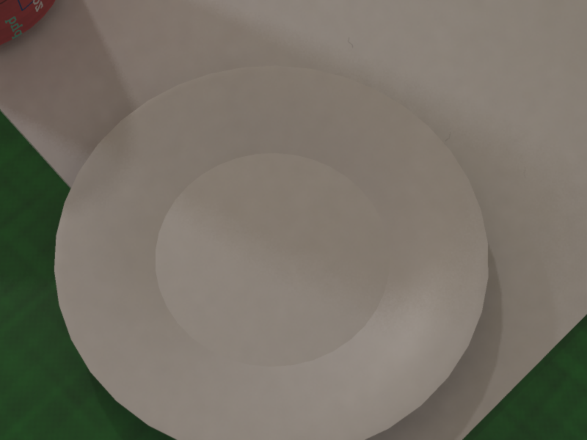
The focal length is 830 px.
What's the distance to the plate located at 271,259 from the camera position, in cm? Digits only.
31.5
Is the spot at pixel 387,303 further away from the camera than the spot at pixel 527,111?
No.
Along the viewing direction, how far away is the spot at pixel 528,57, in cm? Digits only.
36.7
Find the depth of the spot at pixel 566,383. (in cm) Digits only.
30.3
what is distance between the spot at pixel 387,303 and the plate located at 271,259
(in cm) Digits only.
4.7
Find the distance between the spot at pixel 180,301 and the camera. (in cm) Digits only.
30.7
